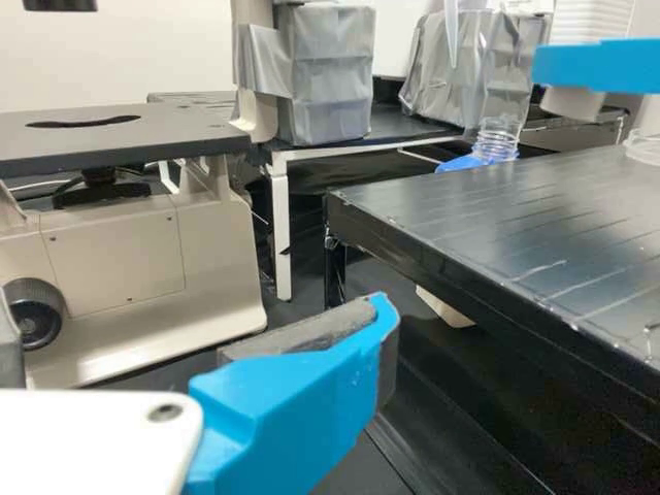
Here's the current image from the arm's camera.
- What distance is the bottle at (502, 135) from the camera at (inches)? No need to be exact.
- About 15 inches.
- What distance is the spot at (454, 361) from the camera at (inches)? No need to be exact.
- About 15 inches.
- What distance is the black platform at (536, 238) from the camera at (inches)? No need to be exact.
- About 9 inches.
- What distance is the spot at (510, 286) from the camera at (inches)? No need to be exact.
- About 7 inches.
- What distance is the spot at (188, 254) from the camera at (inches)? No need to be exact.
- About 15 inches.
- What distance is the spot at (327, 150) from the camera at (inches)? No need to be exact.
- About 17 inches.
